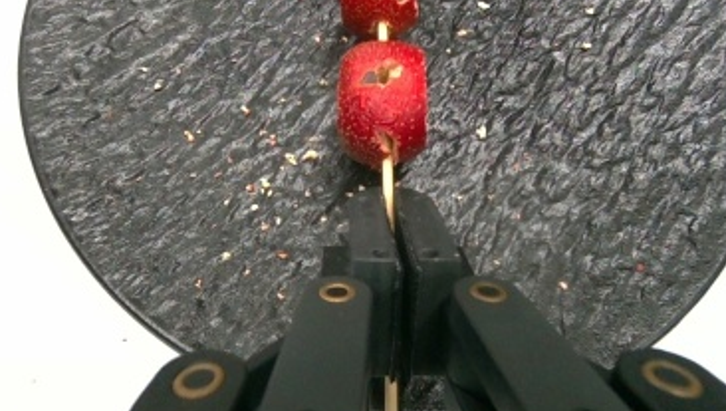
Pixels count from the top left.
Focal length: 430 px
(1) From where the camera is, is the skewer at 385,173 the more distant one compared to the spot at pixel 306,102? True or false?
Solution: false
